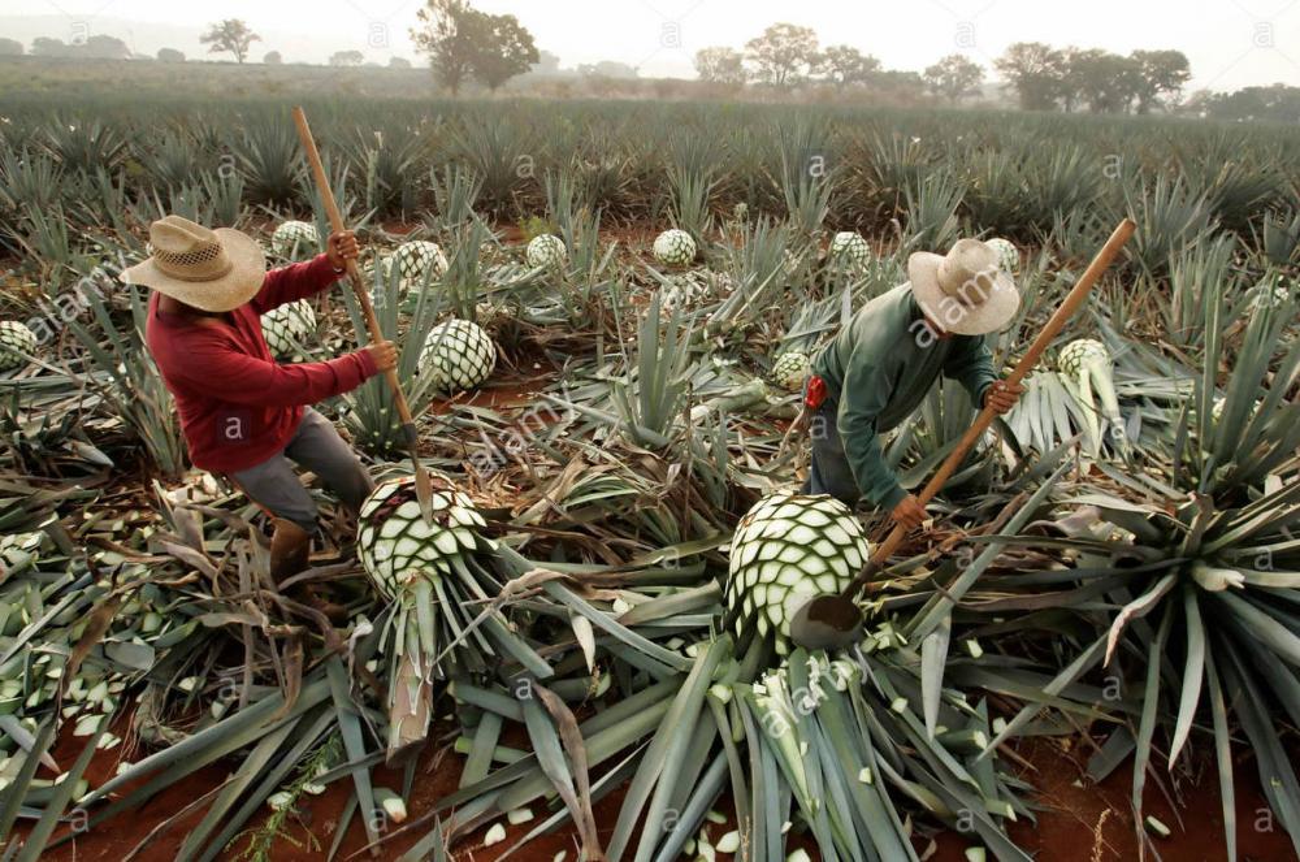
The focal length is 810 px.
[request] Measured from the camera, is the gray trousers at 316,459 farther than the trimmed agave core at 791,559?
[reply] yes
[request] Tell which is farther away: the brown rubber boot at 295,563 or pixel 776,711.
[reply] brown rubber boot at 295,563
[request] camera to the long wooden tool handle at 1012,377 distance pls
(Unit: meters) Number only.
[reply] 2.08
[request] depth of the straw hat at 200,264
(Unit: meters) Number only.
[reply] 2.35
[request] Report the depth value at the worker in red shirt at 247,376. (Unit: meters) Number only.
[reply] 2.40
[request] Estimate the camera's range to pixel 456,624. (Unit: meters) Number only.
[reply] 2.39
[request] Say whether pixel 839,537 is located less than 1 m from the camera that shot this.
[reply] no
